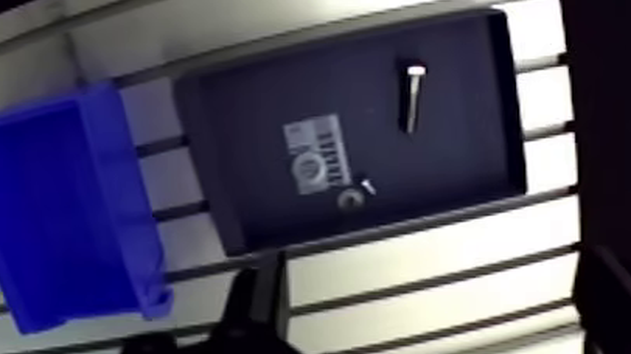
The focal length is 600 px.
Prompt: If you pull the black tray at column 467, row 159 toward the centre of the photo, on which side of it are you, right or left?
Response: Left.

Prompt: To get the black tray at column 467, row 159 out of the picture by the shortest sideways route, do I slide it left or right?
Response: Right.

